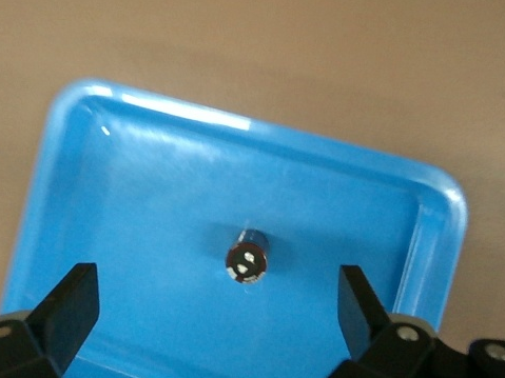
Operator: For this frame, decide whether the end effector is aligned with the capacitor seen at [247, 256] to within 0.02 m. Write 1 for yes and 0 for no.
Robot: 0
Operator: is the blue tray seen at [61, 181] more right than the gripper fingers
Write 1 for yes and 0 for no.
Robot: 0
Operator: distance camera the blue tray seen at [61, 181]
Robot: Seen from the camera, the blue tray seen at [61, 181] lies at a depth of 0.340 m.
Operator: Along the gripper frame's vertical axis, how far is the blue tray seen at [61, 181] from where the gripper points?
Robot: In the gripper frame, the blue tray seen at [61, 181]'s up/down displacement from the approach line is 0.006 m up.
Operator: Tell me how far into the scene the capacitor seen at [247, 256] sits, measured from the camera.
Robot: Seen from the camera, the capacitor seen at [247, 256] lies at a depth of 0.281 m.
